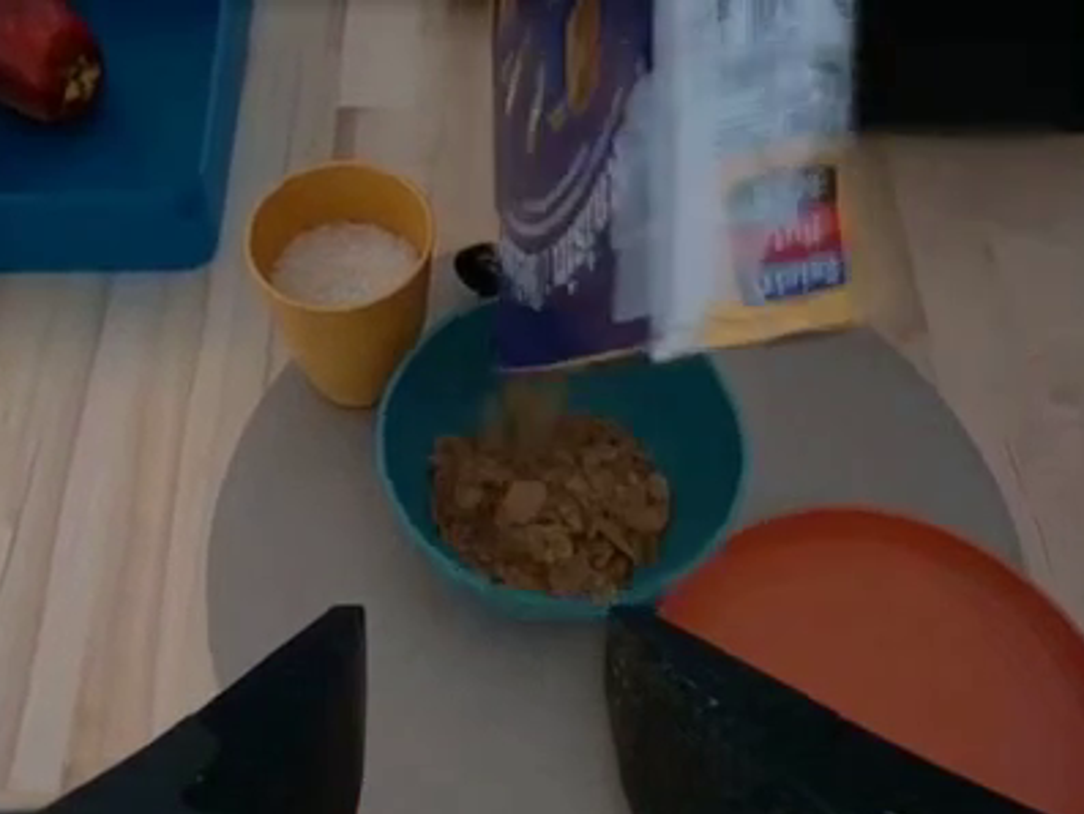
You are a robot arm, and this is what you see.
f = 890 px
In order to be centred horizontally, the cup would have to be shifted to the right.
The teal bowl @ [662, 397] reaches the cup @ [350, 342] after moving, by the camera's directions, 0.138 m left, 0.022 m up and 0.015 m back.
